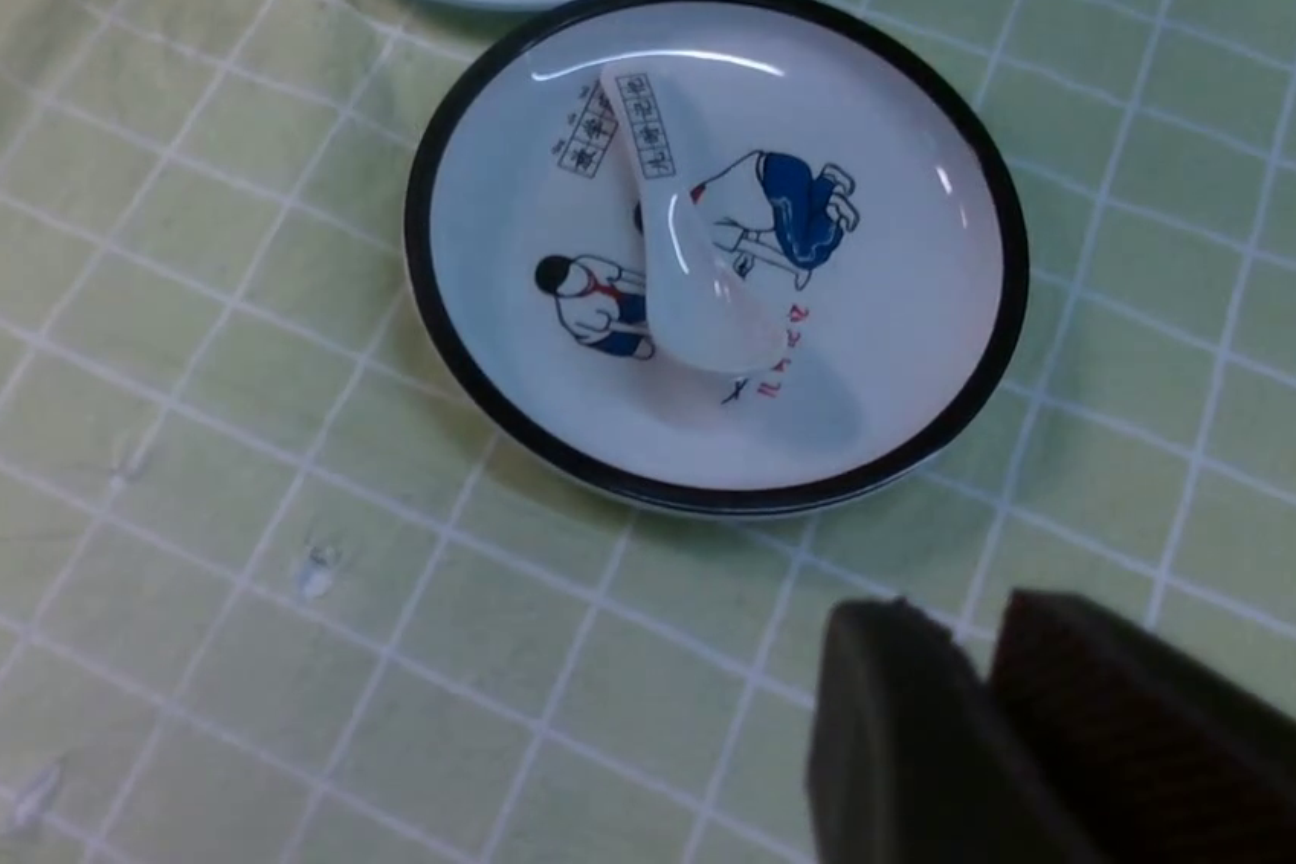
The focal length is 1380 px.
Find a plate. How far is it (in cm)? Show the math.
Location: (843, 164)
Endpoints: (405, 228), (1028, 270)
Size in the image = sqrt((1028 - 405)**2 + (270 - 228)**2) = 624 px
Real size ~ 18.9 cm
Depth = focal length * real size / size in the image = 1380 * 18.9 / 624 = 41.8 cm
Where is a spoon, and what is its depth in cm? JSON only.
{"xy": [713, 327], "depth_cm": 40.8}
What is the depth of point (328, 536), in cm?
40.8
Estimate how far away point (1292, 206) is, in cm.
45.1
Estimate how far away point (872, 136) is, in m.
0.455
